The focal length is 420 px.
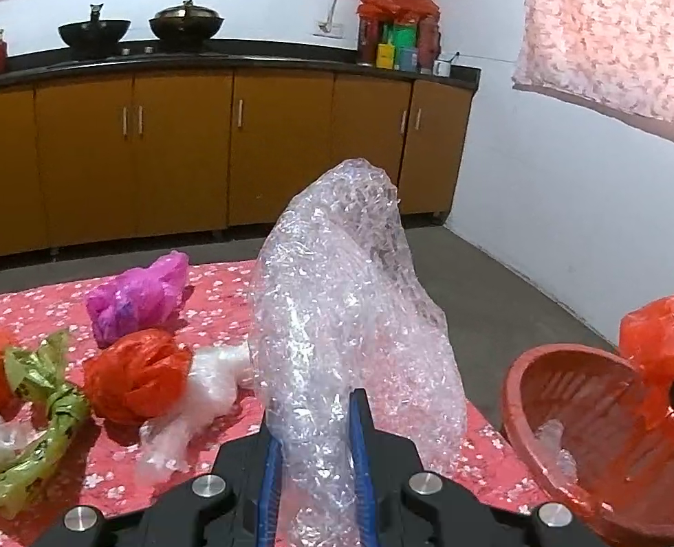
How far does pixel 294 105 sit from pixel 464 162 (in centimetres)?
93.3

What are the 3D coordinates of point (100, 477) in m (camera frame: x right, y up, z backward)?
(-0.159, -0.136, -0.229)

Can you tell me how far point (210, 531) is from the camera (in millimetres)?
64

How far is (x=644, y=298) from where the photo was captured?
1.232m

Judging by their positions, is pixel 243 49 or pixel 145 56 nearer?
pixel 145 56

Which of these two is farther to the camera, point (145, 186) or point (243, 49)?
point (243, 49)

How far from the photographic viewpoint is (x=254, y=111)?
1.538 metres

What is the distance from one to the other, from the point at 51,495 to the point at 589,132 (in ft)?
5.845

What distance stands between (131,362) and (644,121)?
5.271 ft

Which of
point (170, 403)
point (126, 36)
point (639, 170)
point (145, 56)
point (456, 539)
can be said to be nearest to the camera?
point (456, 539)

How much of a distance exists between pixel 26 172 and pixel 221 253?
861 millimetres

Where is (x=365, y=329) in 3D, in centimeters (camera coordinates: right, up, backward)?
(0.9, -1.7, -12.9)

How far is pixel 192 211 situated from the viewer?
1.623m

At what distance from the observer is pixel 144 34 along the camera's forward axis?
162.8cm

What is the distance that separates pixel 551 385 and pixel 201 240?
154.5cm

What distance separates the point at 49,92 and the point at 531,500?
5.486ft

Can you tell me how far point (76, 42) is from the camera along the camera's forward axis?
49.90 inches

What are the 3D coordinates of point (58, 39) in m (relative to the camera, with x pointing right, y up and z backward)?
(-1.270, 1.119, -1.435)

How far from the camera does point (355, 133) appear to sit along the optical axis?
1760mm

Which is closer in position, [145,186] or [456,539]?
[456,539]

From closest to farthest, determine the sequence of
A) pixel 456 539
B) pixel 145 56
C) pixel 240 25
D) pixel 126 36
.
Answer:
pixel 456 539 < pixel 145 56 < pixel 126 36 < pixel 240 25

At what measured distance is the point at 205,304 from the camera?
0.436 metres

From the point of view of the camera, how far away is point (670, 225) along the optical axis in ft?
3.624
